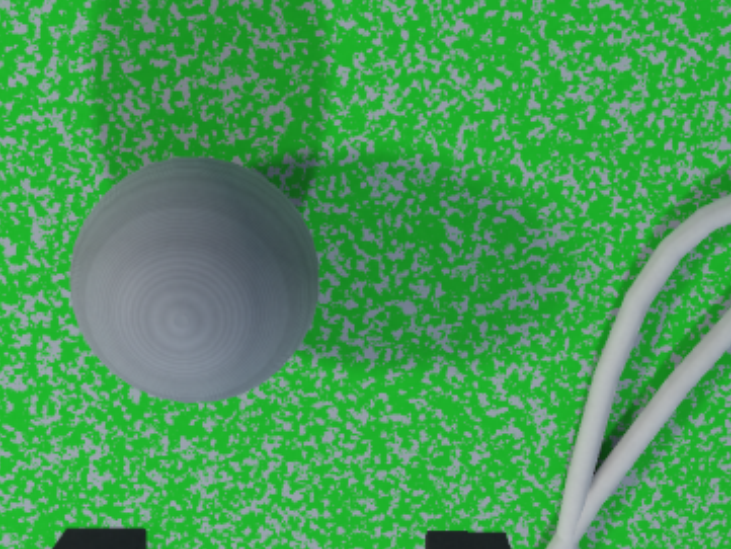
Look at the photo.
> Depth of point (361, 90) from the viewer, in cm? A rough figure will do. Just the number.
22
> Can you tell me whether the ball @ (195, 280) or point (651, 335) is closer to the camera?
ball @ (195, 280)
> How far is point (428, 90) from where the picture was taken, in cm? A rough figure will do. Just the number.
22
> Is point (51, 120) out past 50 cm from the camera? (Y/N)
N
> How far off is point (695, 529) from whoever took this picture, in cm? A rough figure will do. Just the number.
25
